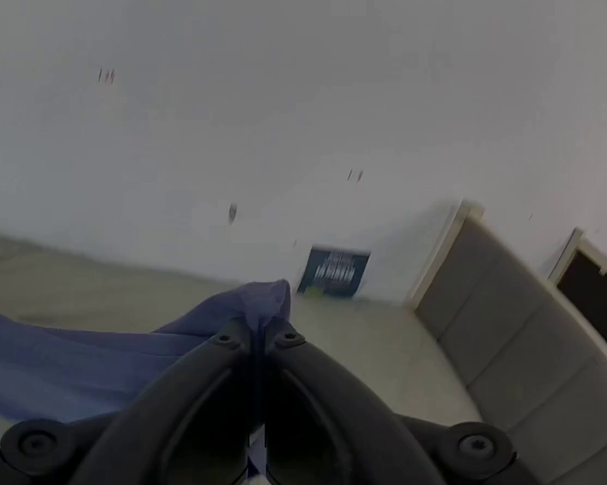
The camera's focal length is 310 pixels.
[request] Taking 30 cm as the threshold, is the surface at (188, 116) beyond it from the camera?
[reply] Yes.
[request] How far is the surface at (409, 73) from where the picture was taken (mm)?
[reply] 622 mm.
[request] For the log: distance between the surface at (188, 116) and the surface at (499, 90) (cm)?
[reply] 81 cm.
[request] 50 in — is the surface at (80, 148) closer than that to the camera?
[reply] Yes.
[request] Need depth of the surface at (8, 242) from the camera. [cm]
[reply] 58 cm.
